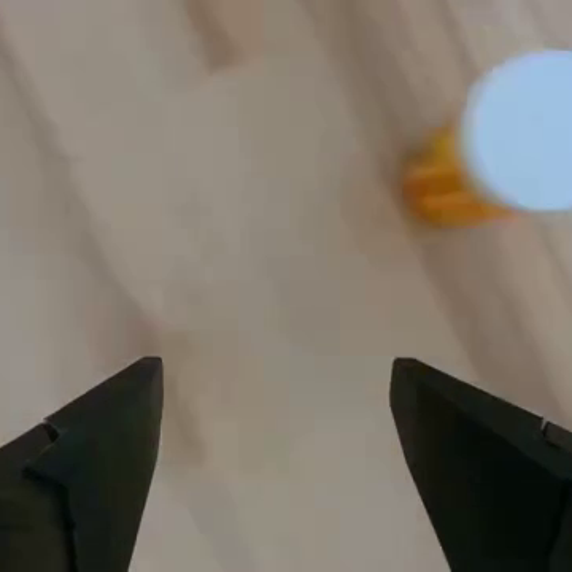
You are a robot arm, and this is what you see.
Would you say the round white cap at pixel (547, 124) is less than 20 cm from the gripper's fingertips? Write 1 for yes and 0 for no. 1
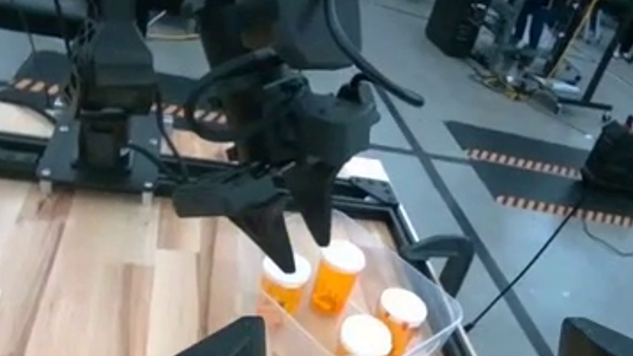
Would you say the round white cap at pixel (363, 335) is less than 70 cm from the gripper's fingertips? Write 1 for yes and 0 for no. 1
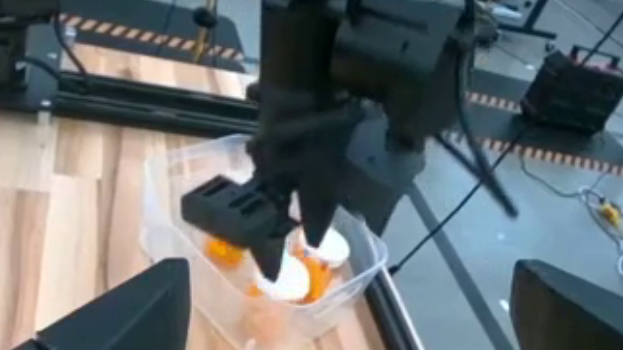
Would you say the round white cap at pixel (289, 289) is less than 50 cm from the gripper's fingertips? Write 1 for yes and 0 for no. 1
